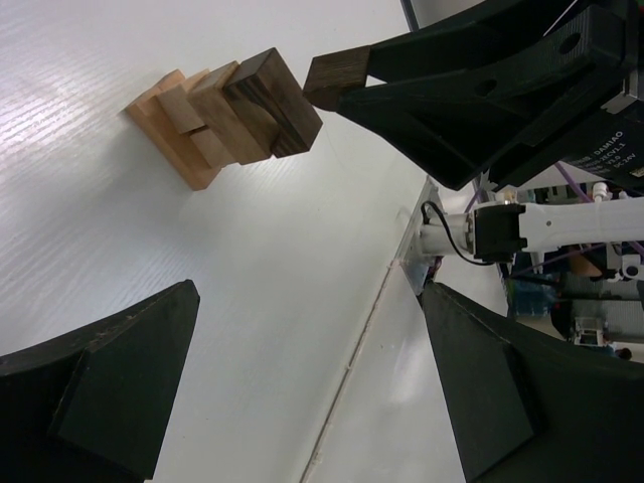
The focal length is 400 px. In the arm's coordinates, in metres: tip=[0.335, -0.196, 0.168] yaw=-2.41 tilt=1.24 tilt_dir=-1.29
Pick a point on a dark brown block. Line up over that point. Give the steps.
Dark brown block: at (263, 81)
Spot straight below the gripper: (113, 296)
Offset right in the picture ≈ 0.030 m
Offset up in the picture ≈ 0.122 m
Picture right, in the arm's axes = (cos(yaw), sin(yaw)) = (cos(-2.41), sin(-2.41)) = (-0.744, -0.668)
Picture up, in the arm's axes = (-sin(yaw), cos(yaw)) = (0.668, -0.744)
Move = offset right × picture right + offset up × picture up = 0.030 × (-0.744, -0.668) + 0.122 × (0.668, -0.744) = (0.059, -0.111) m
Goal = tip + move = (0.335, -0.196) + (0.059, -0.111) = (0.394, -0.307) m
Distance to move = √(0.059² + (-0.111)²) = 0.126 m
Lined up to begin with (within 0.02 m)? 0.126 ≥ 0.02, so no
